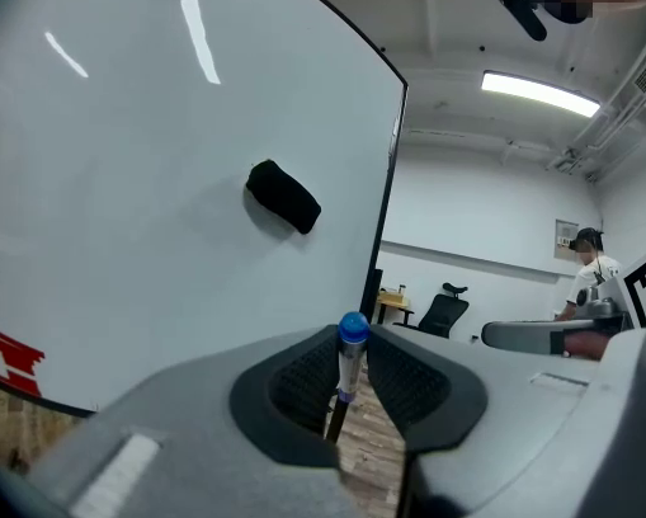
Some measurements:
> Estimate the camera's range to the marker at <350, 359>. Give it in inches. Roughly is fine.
I'd estimate 4 in.
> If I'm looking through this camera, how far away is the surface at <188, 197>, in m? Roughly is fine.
It's about 0.22 m away.
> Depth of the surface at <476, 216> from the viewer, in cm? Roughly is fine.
Estimated at 205 cm.
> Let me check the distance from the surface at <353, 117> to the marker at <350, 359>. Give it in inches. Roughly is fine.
That's roughly 17 in.
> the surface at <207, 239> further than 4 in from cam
yes
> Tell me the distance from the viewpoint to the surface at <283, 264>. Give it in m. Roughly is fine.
Roughly 0.31 m.
